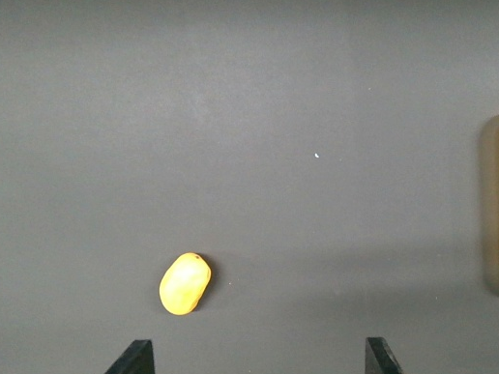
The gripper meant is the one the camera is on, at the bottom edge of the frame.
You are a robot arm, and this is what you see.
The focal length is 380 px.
The tan-yellow potato on the left side of the tool? True or false?
True
For this image, determine the depth of the tan-yellow potato. In cm, please.
50 cm
